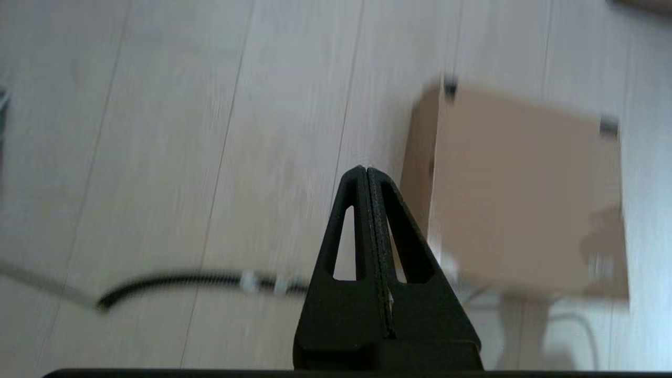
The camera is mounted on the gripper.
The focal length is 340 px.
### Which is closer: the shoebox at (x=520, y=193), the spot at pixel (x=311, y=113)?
shoebox at (x=520, y=193)

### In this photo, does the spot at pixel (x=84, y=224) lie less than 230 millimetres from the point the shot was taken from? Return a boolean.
false

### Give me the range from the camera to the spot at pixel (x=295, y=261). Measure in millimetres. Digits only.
623

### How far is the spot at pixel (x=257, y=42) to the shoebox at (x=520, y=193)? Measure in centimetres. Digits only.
54

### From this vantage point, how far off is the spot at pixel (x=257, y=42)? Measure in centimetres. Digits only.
64

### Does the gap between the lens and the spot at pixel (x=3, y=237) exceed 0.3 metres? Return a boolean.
true

